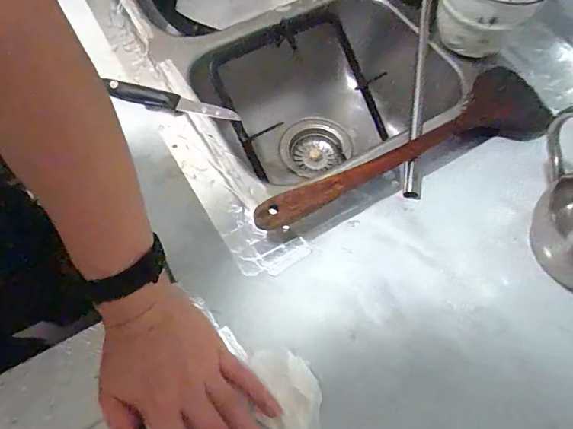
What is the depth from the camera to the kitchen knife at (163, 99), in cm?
50.0
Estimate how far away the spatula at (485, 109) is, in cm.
44.1
